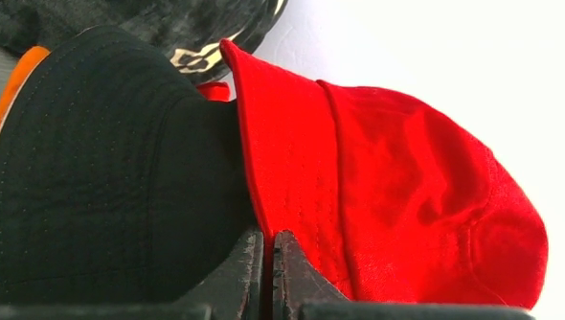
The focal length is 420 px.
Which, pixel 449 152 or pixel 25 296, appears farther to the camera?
pixel 449 152

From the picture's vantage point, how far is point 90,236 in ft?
0.489

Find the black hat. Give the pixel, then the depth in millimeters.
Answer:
(104, 176), 159 millimeters

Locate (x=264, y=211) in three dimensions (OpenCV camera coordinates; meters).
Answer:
(-0.006, 0.018, 0.145)

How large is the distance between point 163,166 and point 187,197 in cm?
1.7

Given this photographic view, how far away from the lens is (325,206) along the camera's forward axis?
6.75 inches

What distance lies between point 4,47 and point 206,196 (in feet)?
1.137

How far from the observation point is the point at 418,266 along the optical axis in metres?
0.174

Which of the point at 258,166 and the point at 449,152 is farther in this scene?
the point at 449,152

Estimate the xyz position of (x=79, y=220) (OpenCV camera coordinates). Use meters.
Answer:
(-0.076, 0.023, 0.150)

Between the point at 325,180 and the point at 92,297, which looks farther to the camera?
the point at 325,180

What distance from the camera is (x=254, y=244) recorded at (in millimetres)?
121

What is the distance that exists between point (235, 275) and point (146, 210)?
0.073m

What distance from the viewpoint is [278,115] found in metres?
0.176

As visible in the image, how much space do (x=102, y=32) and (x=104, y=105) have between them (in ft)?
0.172

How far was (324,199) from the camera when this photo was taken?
173 millimetres

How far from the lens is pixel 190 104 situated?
0.596 ft

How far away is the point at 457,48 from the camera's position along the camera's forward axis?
83.2 cm
